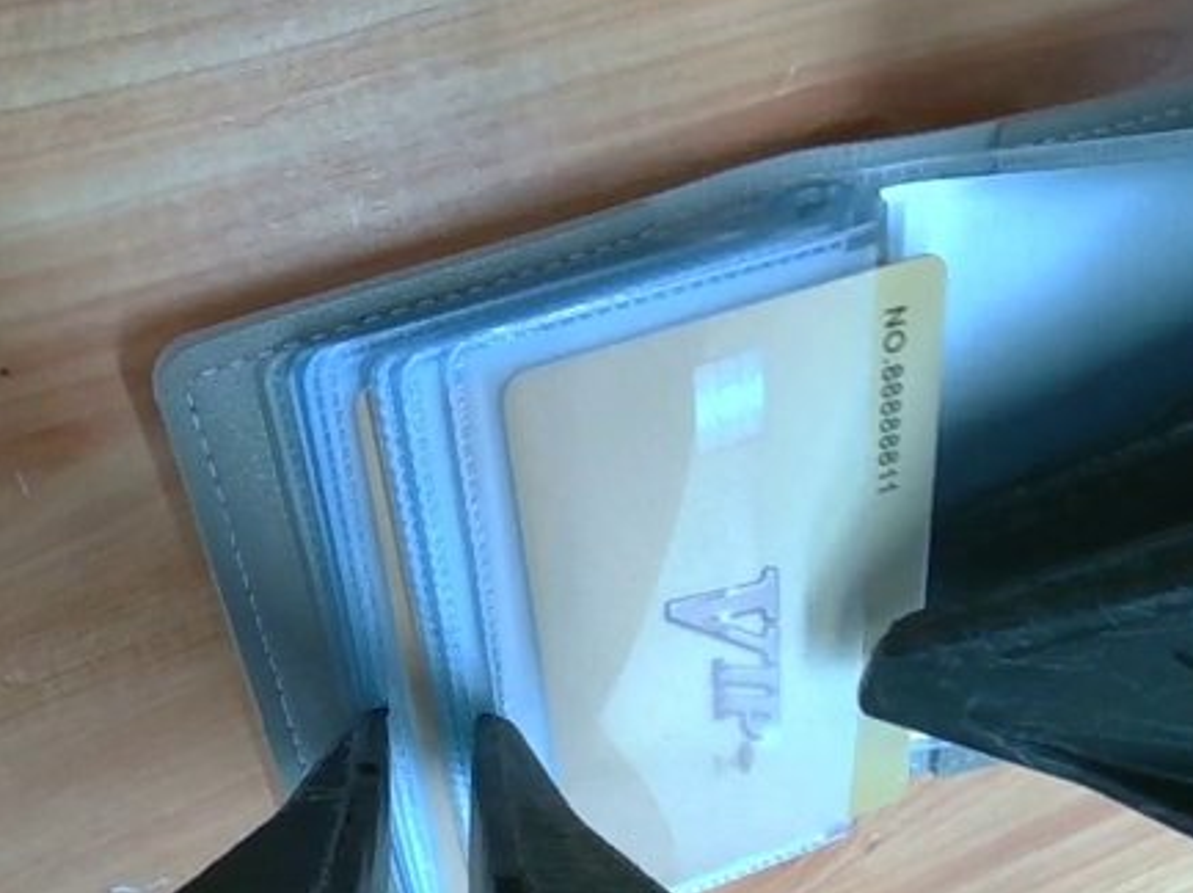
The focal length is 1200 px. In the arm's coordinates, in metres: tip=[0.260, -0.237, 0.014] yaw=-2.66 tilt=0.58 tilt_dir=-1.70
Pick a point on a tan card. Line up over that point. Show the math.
Tan card: pixel (720, 447)
Spot straight below the gripper: (426, 738)
Error right in the picture: about 0.031 m
Error up in the picture: about 0.038 m
Picture right, in the arm's axes = (cos(yaw), sin(yaw)) = (cos(-2.66), sin(-2.66)) = (-0.886, -0.463)
Picture up, in the arm's axes = (-sin(yaw), cos(yaw)) = (0.463, -0.886)
Move = error right * picture right + error up * picture up = 0.031 * (-0.886, -0.463) + 0.038 * (0.463, -0.886) = (-0.010, -0.048) m
New position = tip + move = (0.260, -0.237) + (-0.010, -0.048) = (0.250, -0.285) m
Distance to move = sqrt((-0.010)^2 + (-0.048)^2) = 0.049 m
Already lined up (within 0.02 m)? 0.049 >= 0.02, so no
